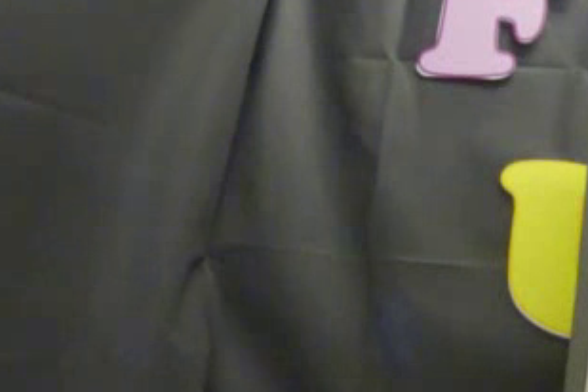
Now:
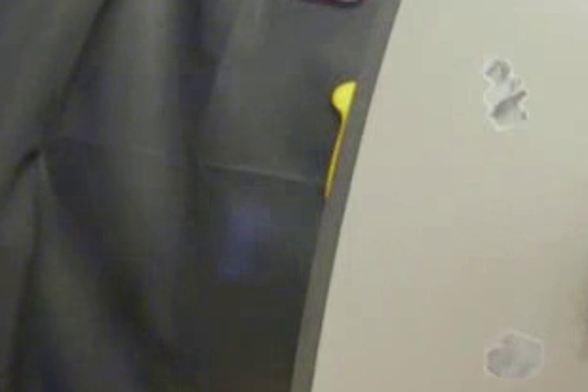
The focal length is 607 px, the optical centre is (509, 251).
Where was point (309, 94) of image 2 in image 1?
[472, 178]
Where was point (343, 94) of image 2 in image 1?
[513, 175]
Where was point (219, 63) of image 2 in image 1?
[378, 153]
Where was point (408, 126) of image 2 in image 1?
out of view
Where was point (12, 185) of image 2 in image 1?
[178, 289]
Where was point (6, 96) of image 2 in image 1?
[160, 199]
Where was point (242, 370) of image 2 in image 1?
out of view
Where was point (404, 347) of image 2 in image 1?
out of view
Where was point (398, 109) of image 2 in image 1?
out of view
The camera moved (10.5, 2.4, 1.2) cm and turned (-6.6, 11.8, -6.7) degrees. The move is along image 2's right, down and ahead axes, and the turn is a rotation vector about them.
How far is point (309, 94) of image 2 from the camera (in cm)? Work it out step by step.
Same point in image 1: (472, 178)
Lens distortion: too large to triangulate
Depth ≈ 98.5 cm
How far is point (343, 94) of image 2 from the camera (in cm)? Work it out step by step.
Same point in image 1: (513, 175)
Lens distortion: too large to triangulate
Depth ≈ 99.2 cm
